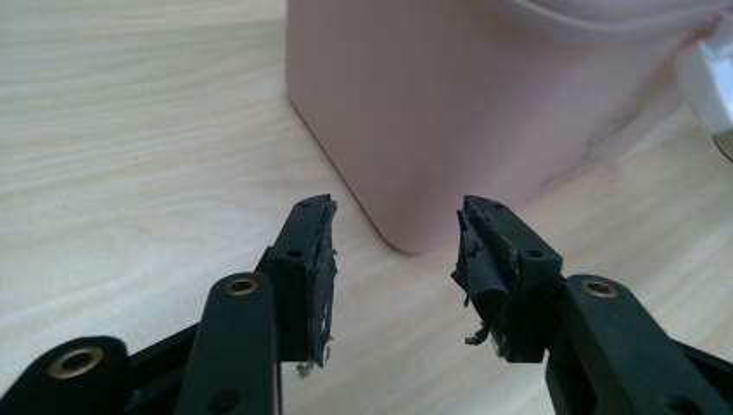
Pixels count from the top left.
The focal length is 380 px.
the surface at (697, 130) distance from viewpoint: 33 cm.
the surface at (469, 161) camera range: 14 cm.
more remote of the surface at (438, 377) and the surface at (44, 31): The surface at (44, 31).
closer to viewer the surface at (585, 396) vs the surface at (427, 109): The surface at (585, 396).
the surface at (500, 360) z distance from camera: 17 cm.
